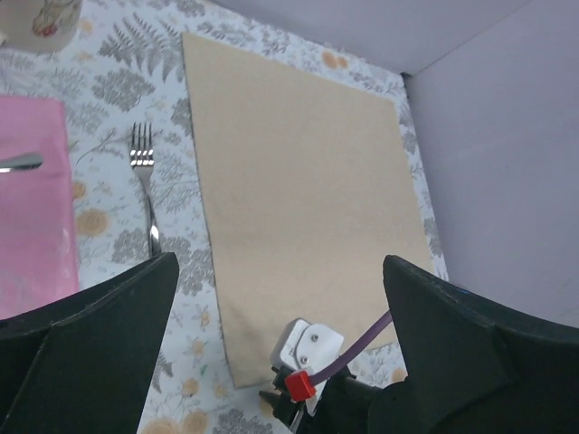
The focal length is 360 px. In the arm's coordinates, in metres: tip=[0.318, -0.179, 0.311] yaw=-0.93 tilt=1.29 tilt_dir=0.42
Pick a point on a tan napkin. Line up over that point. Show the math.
Tan napkin: pixel (308, 194)
Going straight down, the gripper lands at: (112, 311)
Error right in the image: about 0.266 m
Error up in the image: about 0.200 m
Image right, in the arm's axes = (cos(yaw), sin(yaw)) = (cos(-0.93), sin(-0.93)) = (0.598, -0.802)
Image up, in the arm's axes = (-sin(yaw), cos(yaw)) = (0.802, 0.598)
Move = error right * image right + error up * image up = 0.266 * (0.598, -0.802) + 0.200 * (0.802, 0.598) = (0.319, -0.094) m
Target = tip + move = (0.318, -0.179) + (0.319, -0.094) = (0.637, -0.273) m
Distance to move = sqrt(0.319^2 + (-0.094)^2) = 0.333 m
Lined up to begin with (within 0.02 m)? 0.333 >= 0.02, so no
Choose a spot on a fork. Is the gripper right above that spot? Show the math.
Fork: pixel (141, 144)
Going straight down, the gripper lands at: (112, 311)
Error right in the image: about 0.002 m
Error up in the image: about 0.198 m
Image right, in the arm's axes = (cos(yaw), sin(yaw)) = (cos(-0.93), sin(-0.93)) = (0.598, -0.802)
Image up, in the arm's axes = (-sin(yaw), cos(yaw)) = (0.802, 0.598)
Move = error right * image right + error up * image up = 0.002 * (0.598, -0.802) + 0.198 * (0.802, 0.598) = (0.160, 0.117) m
Target = tip + move = (0.318, -0.179) + (0.160, 0.117) = (0.478, -0.062) m
Distance to move = sqrt(0.160^2 + 0.117^2) = 0.198 m
Lined up (within 0.02 m)? 0.198 >= 0.02, so no
